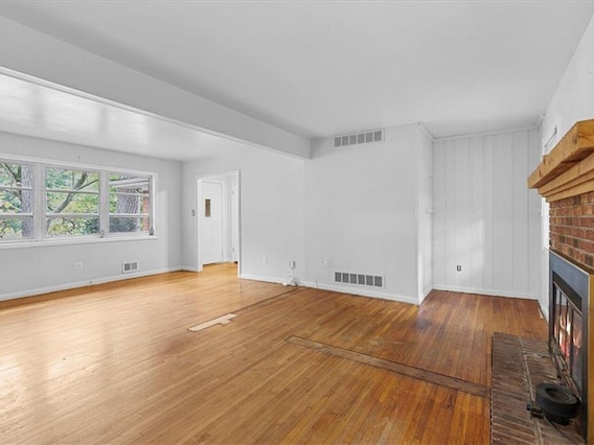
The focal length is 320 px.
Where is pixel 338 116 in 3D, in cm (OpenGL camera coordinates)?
(54, 140, -421)

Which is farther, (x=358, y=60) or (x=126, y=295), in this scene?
(x=126, y=295)

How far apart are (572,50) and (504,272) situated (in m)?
3.42

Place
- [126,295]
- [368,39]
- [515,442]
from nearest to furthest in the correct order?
[515,442]
[368,39]
[126,295]

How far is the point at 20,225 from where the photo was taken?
509 cm

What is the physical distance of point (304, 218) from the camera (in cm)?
570

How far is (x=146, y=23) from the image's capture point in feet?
7.03

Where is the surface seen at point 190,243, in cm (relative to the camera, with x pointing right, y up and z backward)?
(-247, -50, -743)

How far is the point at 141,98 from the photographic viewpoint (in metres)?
2.87

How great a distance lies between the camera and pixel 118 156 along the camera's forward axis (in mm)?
6289

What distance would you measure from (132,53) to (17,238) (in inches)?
170

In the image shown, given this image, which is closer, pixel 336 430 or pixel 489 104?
pixel 336 430

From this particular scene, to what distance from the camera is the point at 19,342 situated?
3.25m

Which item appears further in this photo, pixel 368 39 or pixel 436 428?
pixel 368 39

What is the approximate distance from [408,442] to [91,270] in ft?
19.7

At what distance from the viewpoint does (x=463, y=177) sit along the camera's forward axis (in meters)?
5.23

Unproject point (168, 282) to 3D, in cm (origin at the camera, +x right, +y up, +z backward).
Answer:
(-247, -116, -616)

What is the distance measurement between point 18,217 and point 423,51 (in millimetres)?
6121

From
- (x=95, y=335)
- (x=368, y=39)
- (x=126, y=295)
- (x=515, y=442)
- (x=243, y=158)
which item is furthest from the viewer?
(x=243, y=158)

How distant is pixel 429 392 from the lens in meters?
2.33

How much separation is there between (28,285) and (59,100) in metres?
3.30

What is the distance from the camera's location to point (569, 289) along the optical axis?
196 centimetres

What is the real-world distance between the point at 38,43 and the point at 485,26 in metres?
3.10
